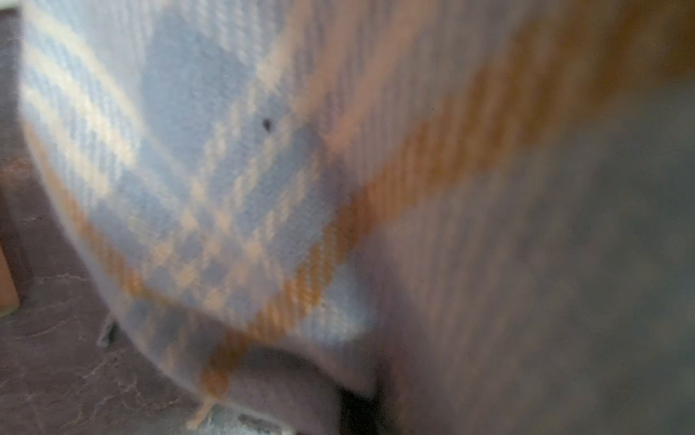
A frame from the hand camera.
- the spot at pixel 20,432 depth: 112 mm.
- the spot at pixel 45,253 observed depth: 122 mm.
- lens-to-spot at pixel 106,428 distance: 119 mm.
- the spot at pixel 92,351 depth from viewpoint: 122 mm.
